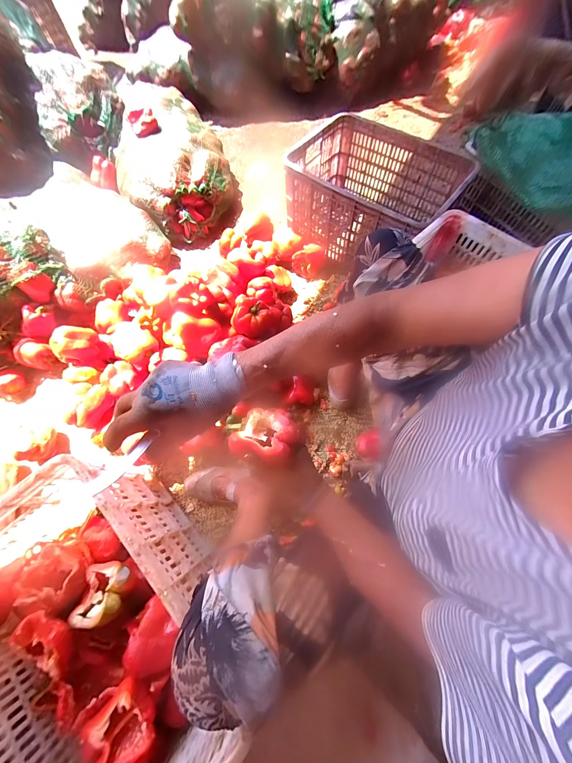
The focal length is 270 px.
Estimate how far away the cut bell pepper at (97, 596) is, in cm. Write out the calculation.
Edges: (116, 561), (88, 630)
Real span ≈ 14.5 cm
Apparent span = √((116 − 88)² + (630 − 561)²) = 74 px
Depth = focal length × real span / apparent span = 270 × 14.5 / 74 = 52.9 cm
